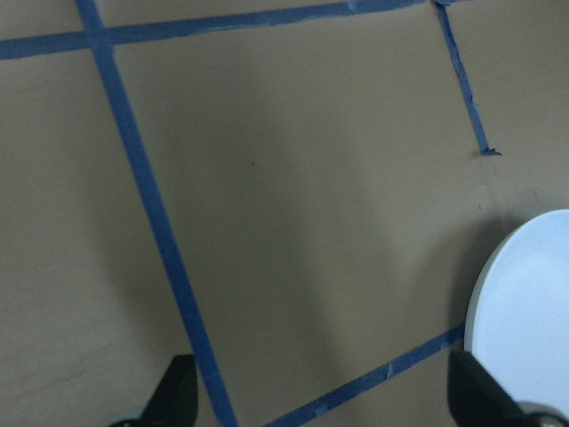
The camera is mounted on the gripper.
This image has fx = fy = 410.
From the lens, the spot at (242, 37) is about 9.9 in away.
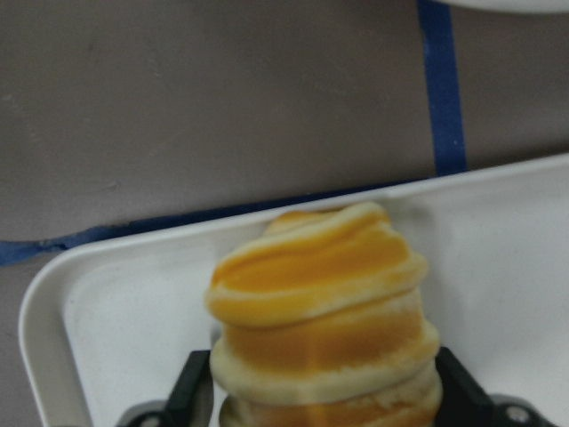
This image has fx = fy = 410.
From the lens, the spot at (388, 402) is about 4.1 in away.
